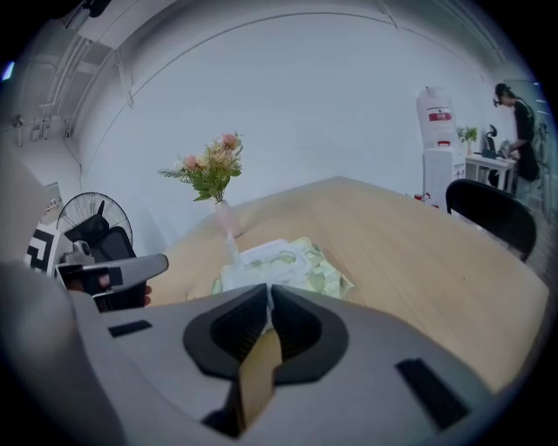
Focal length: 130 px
[request] Which is the far one, the spot at <315, 129> or the spot at <356, 268>? Answer in a sentence.
[reply] The spot at <315, 129> lies farther out.
[request] What's the distance between the spot at <213, 264> and the spot at <310, 264>? Report lengths in cm. Round it. Tell me briefly.
[reply] Best guess: 27 cm.
[request] how far away is the spot at <359, 169> from the spot at <288, 272>
Report lengths in cm. Round it. Answer in a sentence.
[reply] I'd say 95 cm.
[request] how far is the spot at <382, 217> from the spot at <315, 129> in real life
Report lengths in cm. Round it. Tell me briefly.
[reply] 71 cm
[request] What is the distance between the camera and the spot at <382, 217>? Report lengths in cm. Round it. Tell me briefly.
[reply] Depth: 26 cm.
[request] Which sits further from the lens, the spot at <359, 169> or the spot at <288, 272>? Tell me briefly.
[reply] the spot at <359, 169>
[request] How much distance separates the camera from the spot at <213, 264>? Report lengths in cm. Round it. Tell me briefly.
[reply] Depth: 31 cm.
